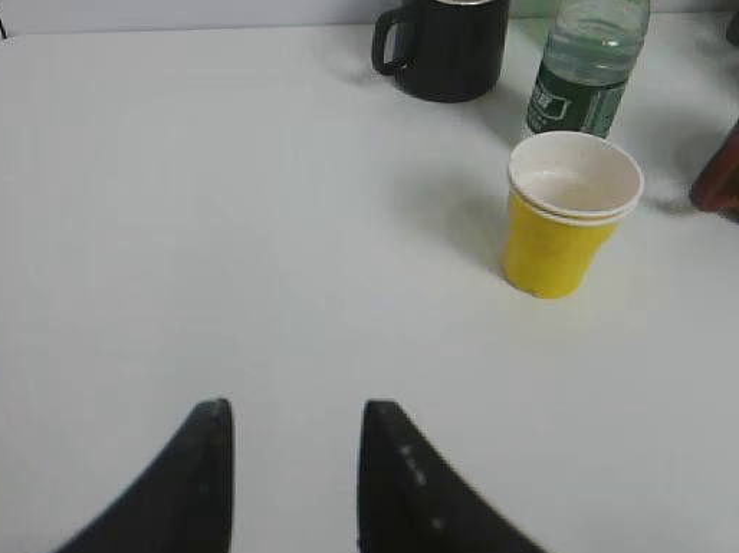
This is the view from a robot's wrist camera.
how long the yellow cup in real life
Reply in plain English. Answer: It's 98 mm long.
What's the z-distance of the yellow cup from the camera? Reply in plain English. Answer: That's 383 mm.
